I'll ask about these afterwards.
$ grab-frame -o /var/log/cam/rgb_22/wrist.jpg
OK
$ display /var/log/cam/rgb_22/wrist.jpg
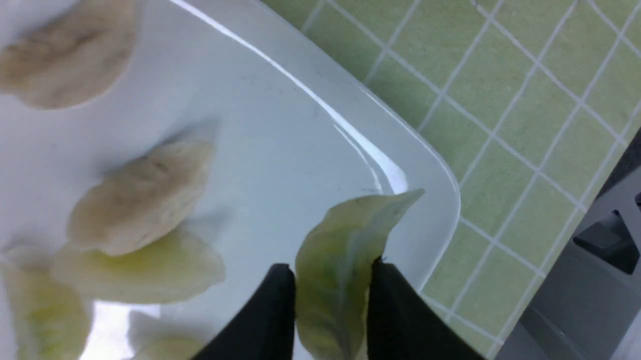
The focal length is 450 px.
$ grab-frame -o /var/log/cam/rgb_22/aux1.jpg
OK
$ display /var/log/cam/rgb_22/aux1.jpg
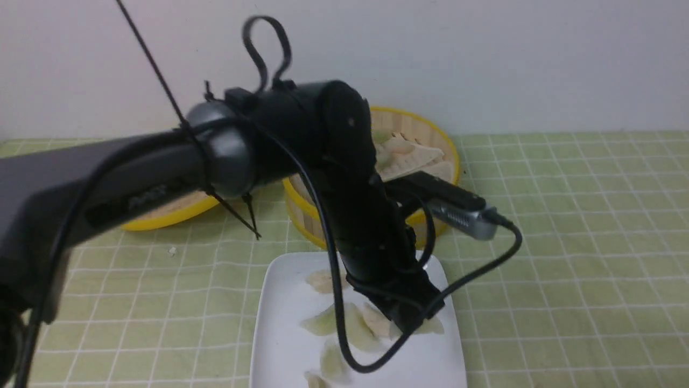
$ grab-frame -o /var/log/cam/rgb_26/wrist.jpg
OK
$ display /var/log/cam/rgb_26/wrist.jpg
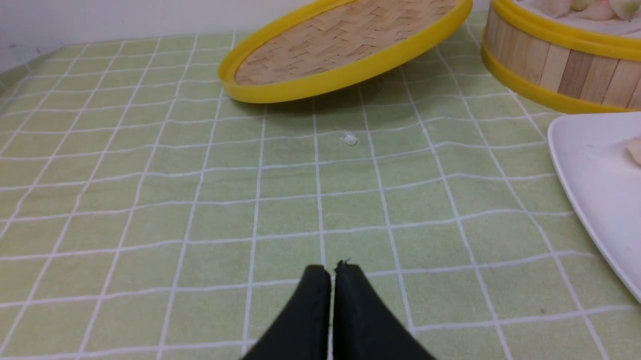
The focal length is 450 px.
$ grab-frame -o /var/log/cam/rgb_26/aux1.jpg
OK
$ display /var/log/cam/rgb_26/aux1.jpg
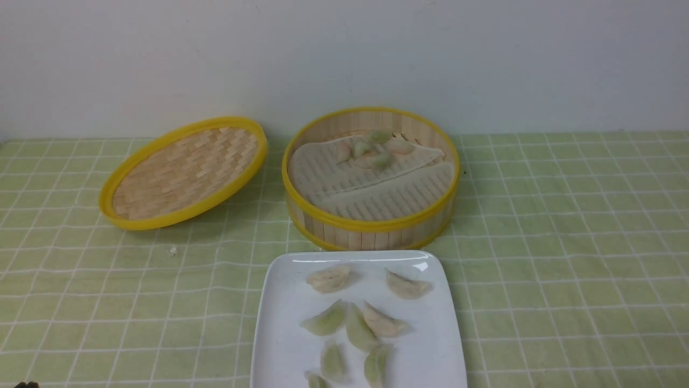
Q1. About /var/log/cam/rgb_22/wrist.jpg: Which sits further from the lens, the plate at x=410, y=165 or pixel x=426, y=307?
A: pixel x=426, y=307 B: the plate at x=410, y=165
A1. B

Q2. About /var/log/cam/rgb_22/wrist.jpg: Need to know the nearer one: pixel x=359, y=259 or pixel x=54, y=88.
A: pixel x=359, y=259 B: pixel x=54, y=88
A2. A

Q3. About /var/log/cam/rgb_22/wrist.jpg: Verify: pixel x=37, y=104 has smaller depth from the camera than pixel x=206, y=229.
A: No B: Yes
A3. B

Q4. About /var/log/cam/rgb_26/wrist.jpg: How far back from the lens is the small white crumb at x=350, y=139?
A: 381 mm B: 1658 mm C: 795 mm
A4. A

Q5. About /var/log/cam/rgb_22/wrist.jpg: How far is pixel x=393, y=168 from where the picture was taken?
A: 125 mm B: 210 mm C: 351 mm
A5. B

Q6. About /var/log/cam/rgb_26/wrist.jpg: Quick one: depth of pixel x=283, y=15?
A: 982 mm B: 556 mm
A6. B

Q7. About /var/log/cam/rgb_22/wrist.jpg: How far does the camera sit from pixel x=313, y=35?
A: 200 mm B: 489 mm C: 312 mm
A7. A

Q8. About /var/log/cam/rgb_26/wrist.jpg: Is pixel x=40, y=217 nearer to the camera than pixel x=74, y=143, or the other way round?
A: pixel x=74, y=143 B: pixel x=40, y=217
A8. B

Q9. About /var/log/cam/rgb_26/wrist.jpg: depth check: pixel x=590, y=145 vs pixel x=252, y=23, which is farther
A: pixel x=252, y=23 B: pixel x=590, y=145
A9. A

